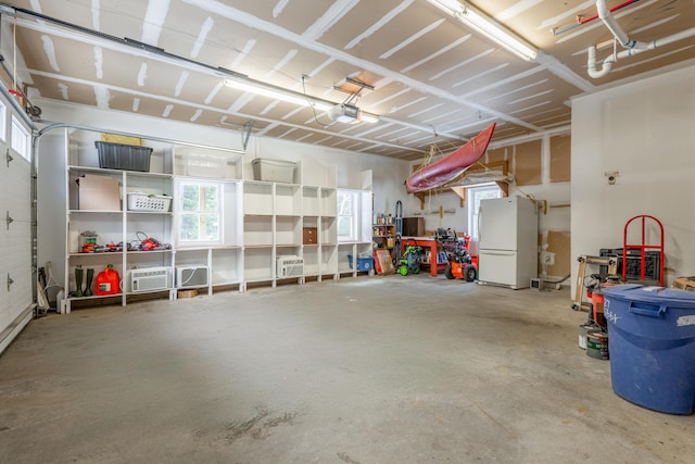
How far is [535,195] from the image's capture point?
6695mm

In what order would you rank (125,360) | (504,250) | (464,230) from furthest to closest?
(464,230) > (504,250) > (125,360)

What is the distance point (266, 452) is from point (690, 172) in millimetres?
5533

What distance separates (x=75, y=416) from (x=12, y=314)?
2.21 metres

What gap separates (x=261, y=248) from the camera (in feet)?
21.6

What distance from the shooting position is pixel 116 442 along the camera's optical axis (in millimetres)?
1759

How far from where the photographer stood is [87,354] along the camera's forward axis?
3.00 m

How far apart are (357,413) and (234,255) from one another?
16.2 ft

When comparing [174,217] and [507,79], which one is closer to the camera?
[507,79]

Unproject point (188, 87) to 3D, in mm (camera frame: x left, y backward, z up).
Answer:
(2159, -4457, 1960)

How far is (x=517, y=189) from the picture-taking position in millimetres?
6984

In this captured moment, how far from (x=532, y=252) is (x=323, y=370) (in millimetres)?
5408

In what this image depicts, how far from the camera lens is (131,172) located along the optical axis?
16.4 feet

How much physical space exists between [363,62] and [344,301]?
3333 millimetres

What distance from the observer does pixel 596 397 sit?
7.23ft

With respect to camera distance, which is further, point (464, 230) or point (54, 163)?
point (464, 230)

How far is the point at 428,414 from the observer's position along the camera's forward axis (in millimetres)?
2002

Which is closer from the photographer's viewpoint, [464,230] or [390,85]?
[390,85]

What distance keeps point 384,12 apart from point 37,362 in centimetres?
430

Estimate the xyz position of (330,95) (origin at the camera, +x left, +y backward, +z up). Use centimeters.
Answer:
(25, -483, 201)

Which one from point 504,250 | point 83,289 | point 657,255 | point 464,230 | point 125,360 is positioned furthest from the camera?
point 464,230

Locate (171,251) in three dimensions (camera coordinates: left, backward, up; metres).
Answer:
(2.93, -5.45, -0.32)

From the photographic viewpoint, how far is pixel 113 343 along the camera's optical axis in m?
3.28
